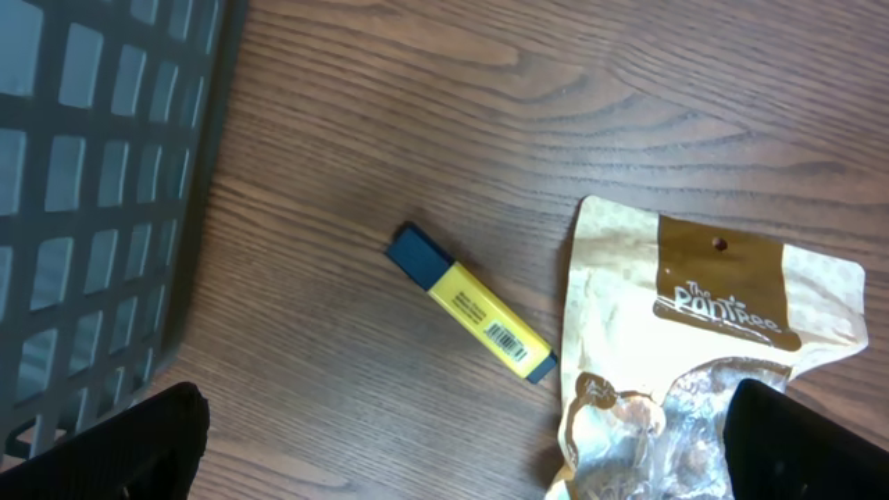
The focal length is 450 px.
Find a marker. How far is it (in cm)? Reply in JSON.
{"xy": [472, 322], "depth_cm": 25.5}
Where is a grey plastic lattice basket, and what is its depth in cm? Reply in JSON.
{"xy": [84, 209], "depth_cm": 16.3}
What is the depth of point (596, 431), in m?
0.253
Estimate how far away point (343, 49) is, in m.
0.256
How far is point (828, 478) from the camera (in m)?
0.069
